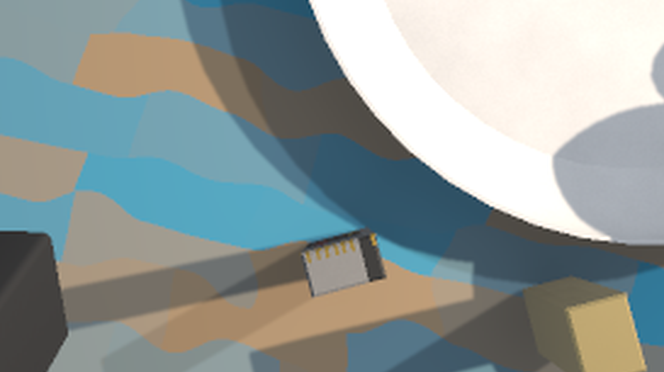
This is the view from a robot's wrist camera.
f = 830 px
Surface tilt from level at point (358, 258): 0 deg
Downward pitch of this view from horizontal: 89 deg
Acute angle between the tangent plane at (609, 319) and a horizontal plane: 0 deg
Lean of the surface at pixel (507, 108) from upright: 90 deg
